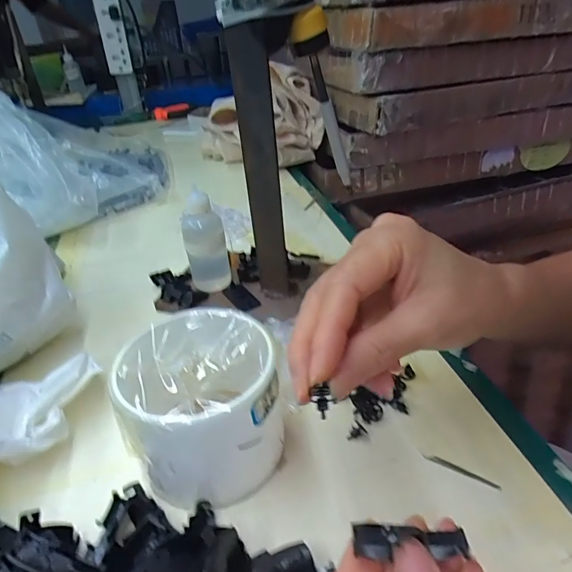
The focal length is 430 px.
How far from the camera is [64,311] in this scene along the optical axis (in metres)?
0.342

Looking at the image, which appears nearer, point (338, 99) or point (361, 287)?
point (361, 287)

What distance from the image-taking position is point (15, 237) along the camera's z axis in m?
0.291

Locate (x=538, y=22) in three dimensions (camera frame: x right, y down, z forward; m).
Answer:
(0.348, -0.362, 0.589)

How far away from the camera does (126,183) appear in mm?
577

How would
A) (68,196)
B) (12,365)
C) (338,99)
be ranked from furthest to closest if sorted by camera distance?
(338,99) → (68,196) → (12,365)

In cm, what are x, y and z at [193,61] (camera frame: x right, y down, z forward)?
(-28.4, -69.2, 132.6)

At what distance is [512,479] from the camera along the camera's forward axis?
231 mm

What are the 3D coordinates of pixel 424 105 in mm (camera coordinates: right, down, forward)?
(192, -250, 594)

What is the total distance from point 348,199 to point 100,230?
0.358 m

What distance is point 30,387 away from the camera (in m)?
0.290

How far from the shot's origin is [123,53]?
0.977 m

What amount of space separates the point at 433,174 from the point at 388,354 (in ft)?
1.888

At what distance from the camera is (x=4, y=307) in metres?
0.287

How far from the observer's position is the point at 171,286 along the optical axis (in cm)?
37.1

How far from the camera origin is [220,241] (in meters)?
0.371

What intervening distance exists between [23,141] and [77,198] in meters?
0.089

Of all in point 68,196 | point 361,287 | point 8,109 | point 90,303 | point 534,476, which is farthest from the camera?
point 8,109

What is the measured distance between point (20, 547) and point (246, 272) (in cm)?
25.9

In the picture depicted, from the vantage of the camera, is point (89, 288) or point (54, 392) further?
point (89, 288)

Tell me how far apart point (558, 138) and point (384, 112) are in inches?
13.58

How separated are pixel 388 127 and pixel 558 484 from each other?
47.6cm

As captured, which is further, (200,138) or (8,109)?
(200,138)
